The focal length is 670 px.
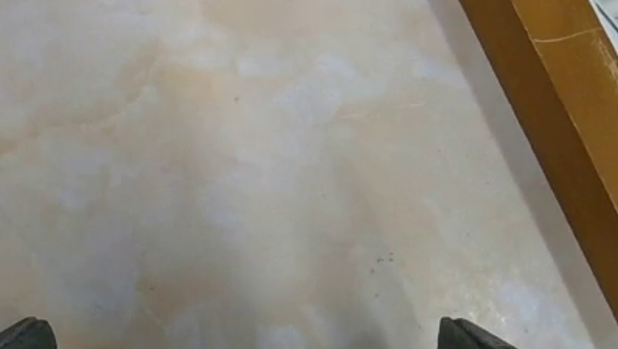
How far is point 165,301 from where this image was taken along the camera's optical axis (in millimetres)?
161

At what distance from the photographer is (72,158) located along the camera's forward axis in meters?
0.168

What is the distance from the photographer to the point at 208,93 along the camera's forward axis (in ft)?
0.588

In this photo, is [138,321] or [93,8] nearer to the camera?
[138,321]

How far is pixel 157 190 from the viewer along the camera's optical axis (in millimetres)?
169

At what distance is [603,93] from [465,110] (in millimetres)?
34

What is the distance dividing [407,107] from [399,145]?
1.1 centimetres

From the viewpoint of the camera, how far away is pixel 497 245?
0.181 metres

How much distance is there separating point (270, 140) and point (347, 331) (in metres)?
0.053

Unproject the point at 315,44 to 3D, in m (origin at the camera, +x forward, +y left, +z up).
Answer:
(0.189, -0.001, 0.035)

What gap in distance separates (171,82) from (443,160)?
2.96 inches

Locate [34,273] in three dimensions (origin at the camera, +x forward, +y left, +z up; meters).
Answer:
(0.158, 0.067, -0.024)

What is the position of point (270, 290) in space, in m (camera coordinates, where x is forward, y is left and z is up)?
(0.167, 0.010, -0.029)

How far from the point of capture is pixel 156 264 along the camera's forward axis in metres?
0.164

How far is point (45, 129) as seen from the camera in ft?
0.553

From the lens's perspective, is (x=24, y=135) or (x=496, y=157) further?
(x=496, y=157)

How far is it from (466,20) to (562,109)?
0.040 metres

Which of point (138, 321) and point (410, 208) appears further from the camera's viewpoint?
point (410, 208)

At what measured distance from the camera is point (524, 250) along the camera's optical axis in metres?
0.182

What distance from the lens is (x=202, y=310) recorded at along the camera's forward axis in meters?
0.162

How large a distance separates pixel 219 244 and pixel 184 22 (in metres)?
0.061
